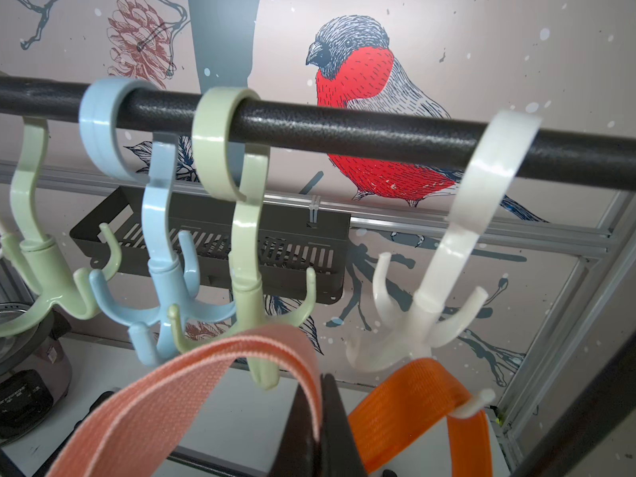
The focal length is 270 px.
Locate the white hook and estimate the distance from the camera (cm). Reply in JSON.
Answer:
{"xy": [424, 314], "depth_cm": 13.5}

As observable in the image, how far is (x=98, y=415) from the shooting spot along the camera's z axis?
0.252 ft

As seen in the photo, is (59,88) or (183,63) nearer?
(59,88)

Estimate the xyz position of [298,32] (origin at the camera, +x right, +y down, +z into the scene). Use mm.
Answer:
(-28, -278, 385)

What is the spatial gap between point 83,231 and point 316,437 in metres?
0.484

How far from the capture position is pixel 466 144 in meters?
0.090

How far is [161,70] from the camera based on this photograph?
1.414 feet

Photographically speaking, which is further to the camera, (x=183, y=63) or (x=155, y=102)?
(x=183, y=63)

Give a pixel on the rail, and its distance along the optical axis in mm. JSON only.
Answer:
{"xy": [349, 128], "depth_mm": 96}

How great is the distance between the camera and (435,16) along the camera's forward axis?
1.160 feet

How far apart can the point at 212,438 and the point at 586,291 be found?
71.2 cm

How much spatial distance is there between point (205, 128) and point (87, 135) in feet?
0.156

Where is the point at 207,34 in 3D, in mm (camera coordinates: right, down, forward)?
(-168, -289, 403)

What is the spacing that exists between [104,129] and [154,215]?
0.046 meters

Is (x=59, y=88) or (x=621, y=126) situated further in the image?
(x=621, y=126)

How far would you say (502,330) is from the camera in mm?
542

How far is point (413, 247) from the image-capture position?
50.1 cm

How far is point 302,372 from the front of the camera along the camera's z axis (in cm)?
8.2

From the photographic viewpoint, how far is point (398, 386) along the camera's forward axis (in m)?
0.149
